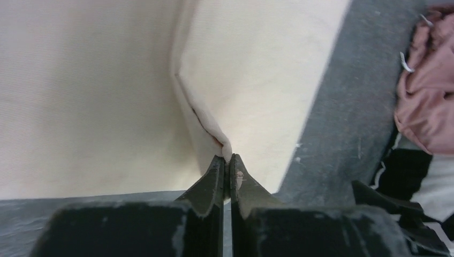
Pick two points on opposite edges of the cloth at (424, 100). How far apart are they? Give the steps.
Real size: about 28.5 cm
Edge pixels: (424, 20), (424, 150)
Apparent size = 150 - 20 = 130 px
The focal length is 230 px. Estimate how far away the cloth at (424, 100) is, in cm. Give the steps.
Distance from the camera = focal length * real size / apparent size = 230 * 28.5 / 130 = 50.4 cm
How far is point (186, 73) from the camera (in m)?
0.172
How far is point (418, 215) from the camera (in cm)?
39.3
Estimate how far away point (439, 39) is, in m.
0.433
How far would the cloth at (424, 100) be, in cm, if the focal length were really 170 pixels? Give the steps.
Distance from the camera = focal length * real size / apparent size = 170 * 28.5 / 130 = 37.3 cm
